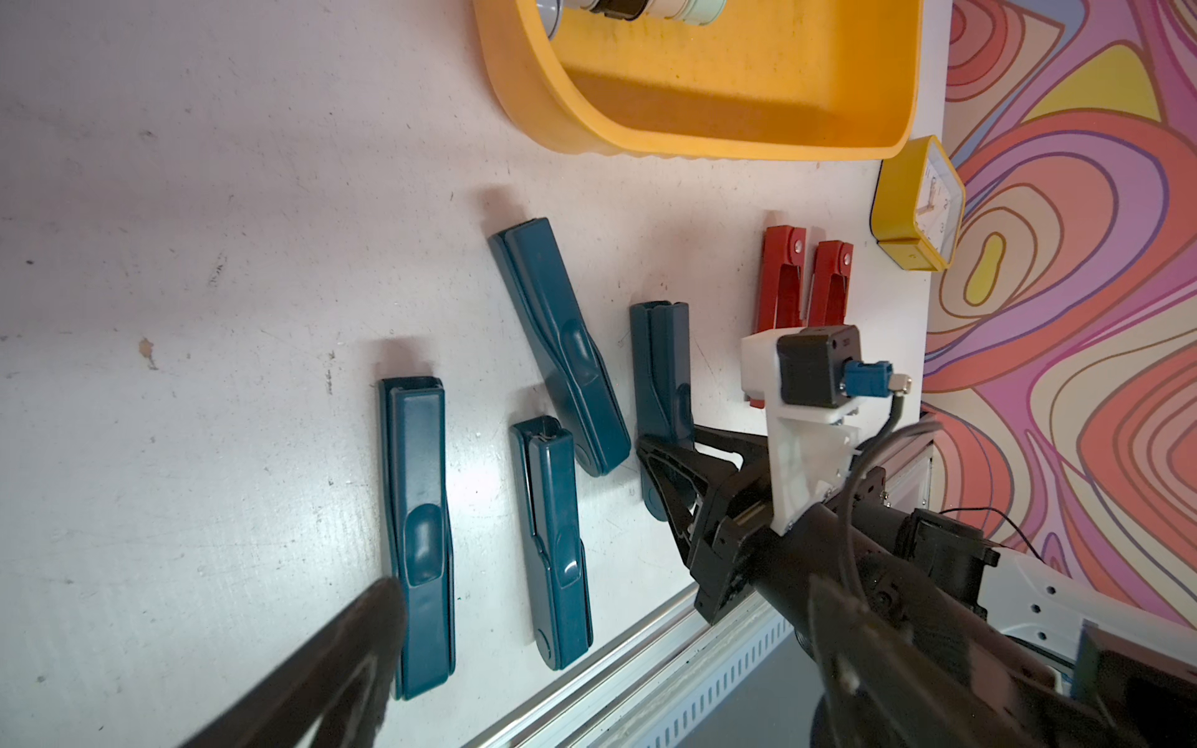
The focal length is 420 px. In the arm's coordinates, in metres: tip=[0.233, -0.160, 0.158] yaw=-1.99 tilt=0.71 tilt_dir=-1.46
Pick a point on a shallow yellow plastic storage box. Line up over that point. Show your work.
Shallow yellow plastic storage box: at (792, 81)
Where the gripper would land: (447, 460)
Offset right in the image: about 0.291 m
Offset up in the image: about 0.233 m
Image right, in the arm's axes = (cos(yaw), sin(yaw)) = (cos(-1.99), sin(-1.99)) = (-0.407, -0.913)
Image up, in the arm's axes = (-sin(yaw), cos(yaw)) = (0.913, -0.407)
Move = offset right * image right + offset up * image up = 0.291 * (-0.407, -0.913) + 0.233 * (0.913, -0.407) = (0.094, -0.361) m
Target = tip + move = (0.233, -0.160) + (0.094, -0.361) = (0.327, -0.521) m
Distance to move = sqrt(0.094^2 + (-0.361)^2) = 0.373 m
Lined up before moving (within 0.02 m)? 0.373 >= 0.02, so no
